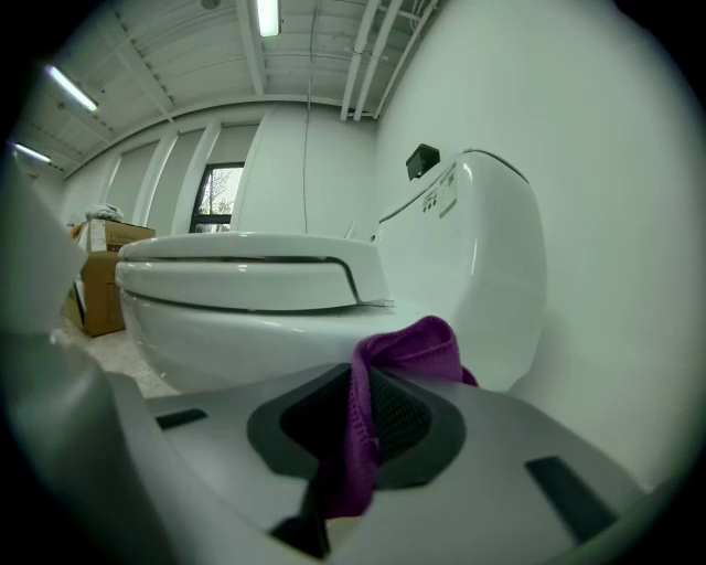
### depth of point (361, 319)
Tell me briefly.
It's about 13.8 cm away.

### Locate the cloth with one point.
(403, 347)

